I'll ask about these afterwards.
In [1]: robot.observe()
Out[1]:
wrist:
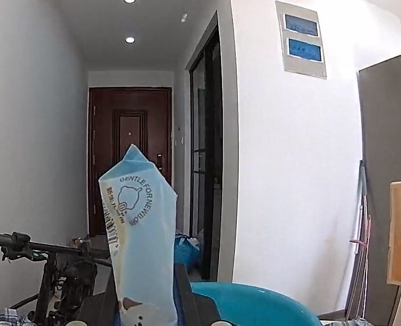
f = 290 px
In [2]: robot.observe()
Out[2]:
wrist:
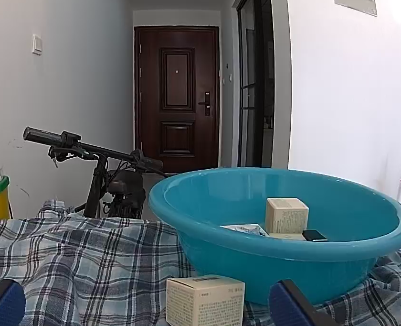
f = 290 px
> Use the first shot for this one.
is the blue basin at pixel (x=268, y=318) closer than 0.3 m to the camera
no
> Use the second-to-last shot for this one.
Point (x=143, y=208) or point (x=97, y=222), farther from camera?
Point (x=97, y=222), I'd say.
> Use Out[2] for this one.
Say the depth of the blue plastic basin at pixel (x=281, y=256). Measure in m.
0.21 m.
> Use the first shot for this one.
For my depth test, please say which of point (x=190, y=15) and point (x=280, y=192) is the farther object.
Probably point (x=190, y=15).
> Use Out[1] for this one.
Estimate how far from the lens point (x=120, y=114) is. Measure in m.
4.16 m.
